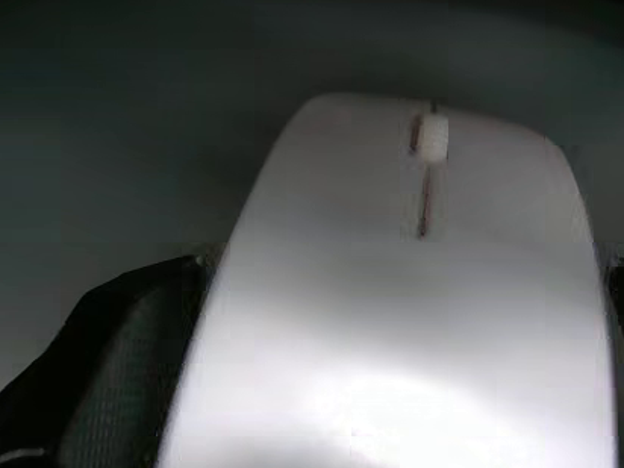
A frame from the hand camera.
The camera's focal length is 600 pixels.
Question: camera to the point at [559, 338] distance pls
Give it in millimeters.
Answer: Close to 75 mm.

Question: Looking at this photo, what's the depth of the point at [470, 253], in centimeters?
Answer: Roughly 8.3 cm.

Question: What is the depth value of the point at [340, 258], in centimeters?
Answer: It's roughly 8.2 cm from the lens.

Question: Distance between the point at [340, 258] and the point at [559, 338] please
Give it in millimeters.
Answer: The distance is about 30 mm.

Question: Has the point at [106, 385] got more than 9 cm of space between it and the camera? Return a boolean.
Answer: False

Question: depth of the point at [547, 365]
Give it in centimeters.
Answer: The camera is 7.3 cm from the point at [547, 365].

